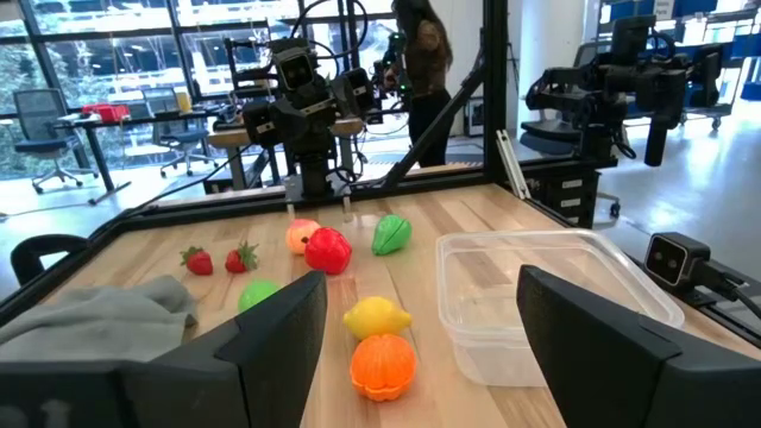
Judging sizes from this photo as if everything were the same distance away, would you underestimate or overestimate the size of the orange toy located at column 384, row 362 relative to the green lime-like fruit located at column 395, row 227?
overestimate

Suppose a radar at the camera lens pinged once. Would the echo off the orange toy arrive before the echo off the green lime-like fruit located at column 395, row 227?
yes

